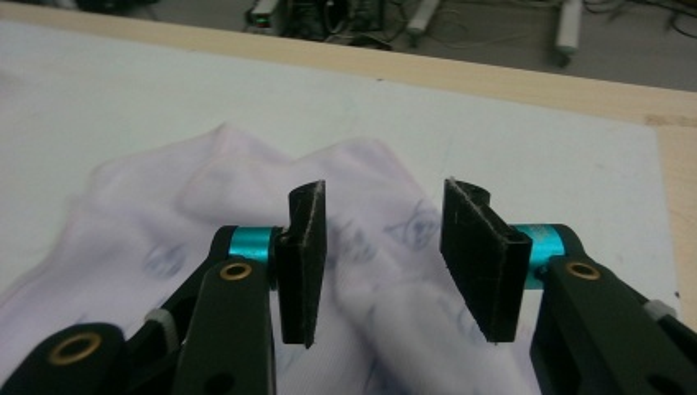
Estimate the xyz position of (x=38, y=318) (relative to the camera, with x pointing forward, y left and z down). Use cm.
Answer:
(19.1, 16.7, 6.5)

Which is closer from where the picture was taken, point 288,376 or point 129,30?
point 288,376

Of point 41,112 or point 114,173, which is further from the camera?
point 41,112

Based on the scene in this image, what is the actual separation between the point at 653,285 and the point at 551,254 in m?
0.148

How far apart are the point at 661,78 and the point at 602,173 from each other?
1.437 m

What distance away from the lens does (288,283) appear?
3.04 inches

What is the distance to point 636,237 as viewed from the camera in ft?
0.625

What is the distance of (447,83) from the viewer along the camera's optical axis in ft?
1.013

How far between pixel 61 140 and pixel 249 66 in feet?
0.537

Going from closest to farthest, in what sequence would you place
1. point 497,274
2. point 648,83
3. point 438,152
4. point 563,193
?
point 497,274, point 563,193, point 438,152, point 648,83

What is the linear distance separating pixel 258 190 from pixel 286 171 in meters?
0.022

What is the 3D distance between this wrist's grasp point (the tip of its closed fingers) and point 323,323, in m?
0.087

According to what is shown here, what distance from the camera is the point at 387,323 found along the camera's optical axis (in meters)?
0.173

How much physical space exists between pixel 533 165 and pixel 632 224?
0.200 feet

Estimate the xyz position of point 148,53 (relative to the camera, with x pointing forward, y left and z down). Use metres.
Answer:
(0.361, 0.203, -0.146)

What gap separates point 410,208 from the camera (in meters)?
0.214

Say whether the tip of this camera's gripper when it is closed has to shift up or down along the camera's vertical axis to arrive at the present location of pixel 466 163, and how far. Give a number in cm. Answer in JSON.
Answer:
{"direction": "up", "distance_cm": 2.8}

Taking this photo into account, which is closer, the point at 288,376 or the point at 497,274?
the point at 497,274

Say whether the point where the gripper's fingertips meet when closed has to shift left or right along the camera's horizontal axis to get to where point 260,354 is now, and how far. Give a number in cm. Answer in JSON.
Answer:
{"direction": "left", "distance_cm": 2.1}

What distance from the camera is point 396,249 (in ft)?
0.648

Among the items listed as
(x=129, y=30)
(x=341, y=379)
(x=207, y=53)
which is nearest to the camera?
(x=341, y=379)

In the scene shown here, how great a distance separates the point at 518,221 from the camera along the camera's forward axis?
20.2 centimetres

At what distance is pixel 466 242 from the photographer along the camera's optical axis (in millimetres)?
92

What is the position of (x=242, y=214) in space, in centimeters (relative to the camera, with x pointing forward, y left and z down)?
(22.2, 6.5, 1.1)

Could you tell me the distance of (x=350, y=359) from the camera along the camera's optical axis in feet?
0.540

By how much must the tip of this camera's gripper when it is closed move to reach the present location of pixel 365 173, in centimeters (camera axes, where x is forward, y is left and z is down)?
(12.2, -0.3, -2.2)

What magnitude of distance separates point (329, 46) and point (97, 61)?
9.30 inches
